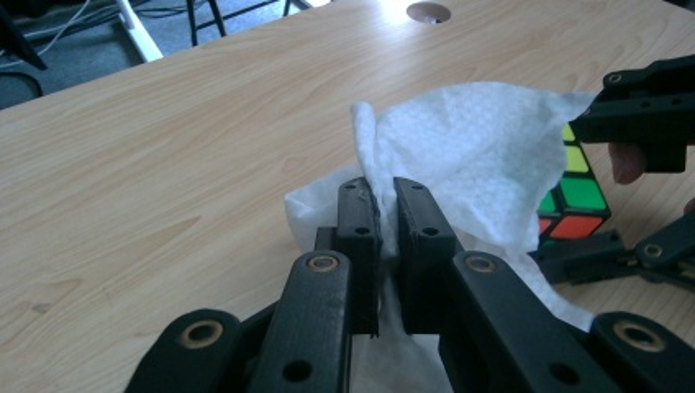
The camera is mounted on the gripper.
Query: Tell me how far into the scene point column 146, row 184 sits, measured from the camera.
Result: 24.6 centimetres
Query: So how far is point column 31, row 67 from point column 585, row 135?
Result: 185.2 centimetres
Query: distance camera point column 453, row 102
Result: 15.5 centimetres
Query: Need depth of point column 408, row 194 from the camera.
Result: 9.7 centimetres
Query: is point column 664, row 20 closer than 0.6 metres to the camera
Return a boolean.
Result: True
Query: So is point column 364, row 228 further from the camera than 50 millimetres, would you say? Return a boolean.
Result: True
